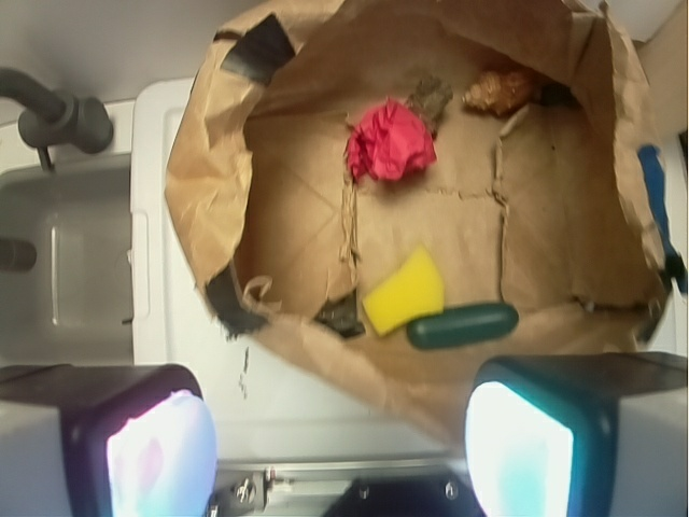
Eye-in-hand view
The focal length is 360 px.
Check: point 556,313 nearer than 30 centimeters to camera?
yes
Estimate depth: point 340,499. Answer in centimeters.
~24.6 centimeters
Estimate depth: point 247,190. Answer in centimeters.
~16.8 centimeters
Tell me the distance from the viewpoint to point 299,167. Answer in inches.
~10.4 inches
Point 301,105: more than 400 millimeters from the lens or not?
no
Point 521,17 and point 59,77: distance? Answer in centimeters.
~33.0 centimeters
